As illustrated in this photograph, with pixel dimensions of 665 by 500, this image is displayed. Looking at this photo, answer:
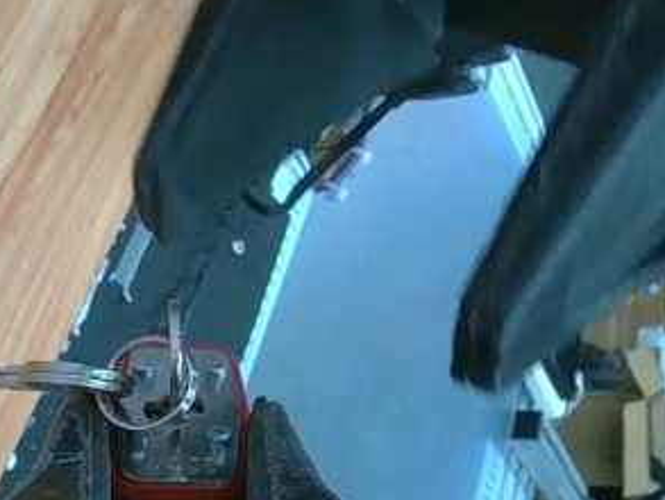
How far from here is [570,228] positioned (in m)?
0.11

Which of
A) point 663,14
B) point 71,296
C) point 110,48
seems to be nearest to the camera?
point 663,14

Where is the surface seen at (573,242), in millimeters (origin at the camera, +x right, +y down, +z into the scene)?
(25, -1, 108)

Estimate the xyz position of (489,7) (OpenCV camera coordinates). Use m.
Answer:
(0.026, -0.041, 0.174)

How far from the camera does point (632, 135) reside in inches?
4.26

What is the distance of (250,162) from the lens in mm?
140

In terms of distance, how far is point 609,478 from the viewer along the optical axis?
3259 millimetres

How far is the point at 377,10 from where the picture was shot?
0.514ft

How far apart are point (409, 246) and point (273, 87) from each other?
615 millimetres

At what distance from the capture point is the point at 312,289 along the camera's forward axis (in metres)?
0.62

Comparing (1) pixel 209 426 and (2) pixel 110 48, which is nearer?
(1) pixel 209 426

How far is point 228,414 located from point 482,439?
752 millimetres

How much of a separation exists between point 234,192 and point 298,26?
2.5cm

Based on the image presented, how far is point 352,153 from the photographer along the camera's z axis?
0.67 meters

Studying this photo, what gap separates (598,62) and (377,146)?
0.61 m

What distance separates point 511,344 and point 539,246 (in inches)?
0.42

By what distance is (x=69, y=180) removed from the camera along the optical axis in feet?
1.45

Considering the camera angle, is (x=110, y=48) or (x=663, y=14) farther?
(x=110, y=48)

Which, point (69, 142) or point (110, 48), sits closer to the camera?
point (69, 142)

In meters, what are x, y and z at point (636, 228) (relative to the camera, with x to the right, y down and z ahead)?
(0.036, -0.002, 0.124)

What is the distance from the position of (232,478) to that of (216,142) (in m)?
0.04

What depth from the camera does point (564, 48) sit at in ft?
0.56

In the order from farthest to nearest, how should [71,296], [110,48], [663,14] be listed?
[110,48]
[71,296]
[663,14]
